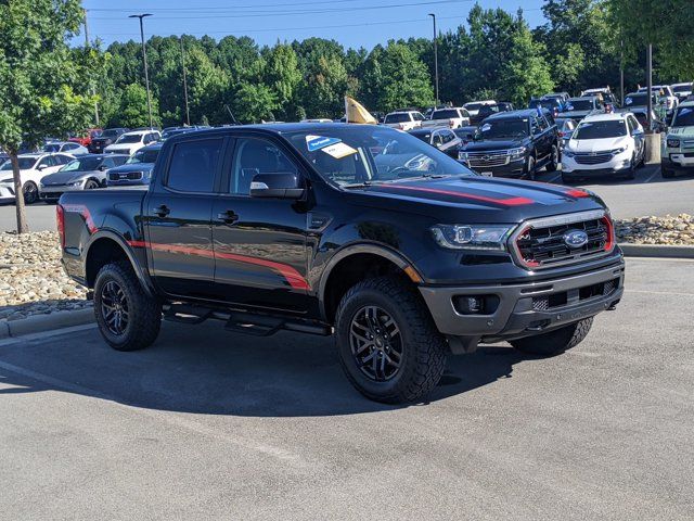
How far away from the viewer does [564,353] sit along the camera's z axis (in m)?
7.11

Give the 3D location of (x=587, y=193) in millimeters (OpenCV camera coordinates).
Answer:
(1750, -486, 6453)

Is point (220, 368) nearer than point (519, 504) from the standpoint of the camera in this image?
No

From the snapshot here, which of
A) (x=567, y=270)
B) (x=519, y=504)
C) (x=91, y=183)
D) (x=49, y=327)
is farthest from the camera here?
(x=91, y=183)

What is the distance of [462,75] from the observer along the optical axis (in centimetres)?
7156

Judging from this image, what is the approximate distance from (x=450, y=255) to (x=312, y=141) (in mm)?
1772

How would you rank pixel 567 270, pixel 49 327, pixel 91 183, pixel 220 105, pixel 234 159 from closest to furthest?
pixel 567 270, pixel 234 159, pixel 49 327, pixel 91 183, pixel 220 105

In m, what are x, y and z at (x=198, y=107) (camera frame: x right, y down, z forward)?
(-11.13, -11.45, 66.56)

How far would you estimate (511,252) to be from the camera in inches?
222

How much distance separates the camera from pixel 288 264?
6.56 metres

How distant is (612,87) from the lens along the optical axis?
2820 inches

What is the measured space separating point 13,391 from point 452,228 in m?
3.80

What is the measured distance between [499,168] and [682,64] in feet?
32.5

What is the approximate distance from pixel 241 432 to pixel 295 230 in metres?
1.57

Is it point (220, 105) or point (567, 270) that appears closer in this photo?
point (567, 270)

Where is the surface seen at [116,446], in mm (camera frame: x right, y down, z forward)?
(-1451, 1171, 5574)

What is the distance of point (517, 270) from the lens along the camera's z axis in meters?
5.61

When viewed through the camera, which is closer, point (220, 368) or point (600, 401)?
point (600, 401)

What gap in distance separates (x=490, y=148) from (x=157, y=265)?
54.1 feet

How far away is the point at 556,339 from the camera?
6984 millimetres

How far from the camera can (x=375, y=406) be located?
19.9ft

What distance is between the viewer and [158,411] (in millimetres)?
6266

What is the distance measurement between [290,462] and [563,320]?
202 cm
